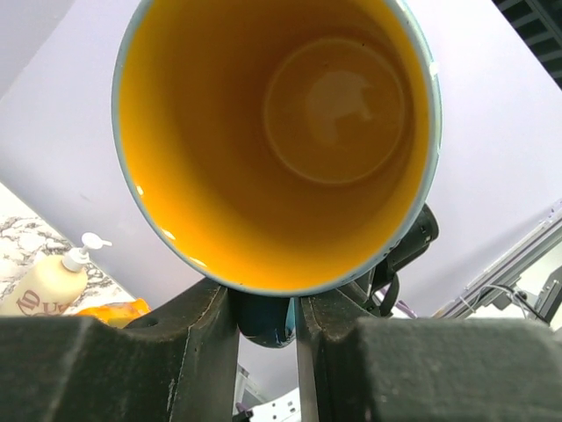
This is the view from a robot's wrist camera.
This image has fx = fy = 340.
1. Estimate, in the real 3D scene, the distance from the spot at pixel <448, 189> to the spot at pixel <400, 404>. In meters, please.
I get 0.777 meters.
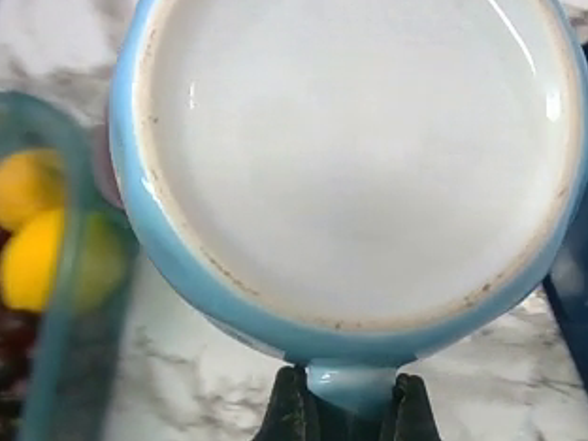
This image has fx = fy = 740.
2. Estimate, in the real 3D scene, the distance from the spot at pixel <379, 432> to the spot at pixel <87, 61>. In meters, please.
I get 0.534 meters.
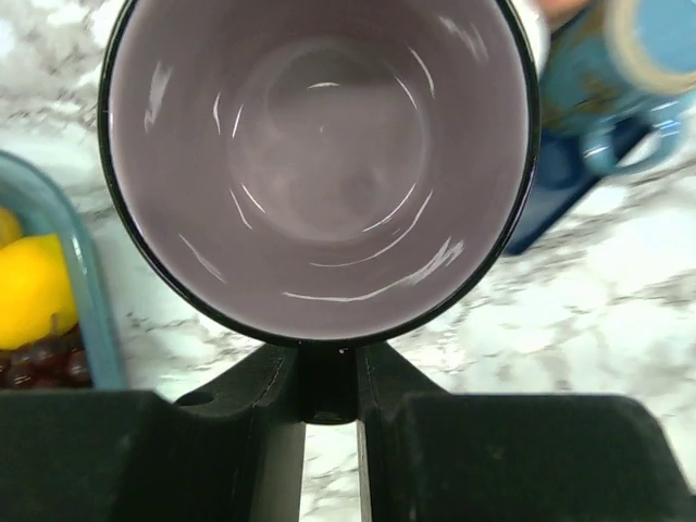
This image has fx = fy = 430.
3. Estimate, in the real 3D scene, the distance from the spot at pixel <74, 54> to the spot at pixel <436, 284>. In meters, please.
I get 0.372 meters.
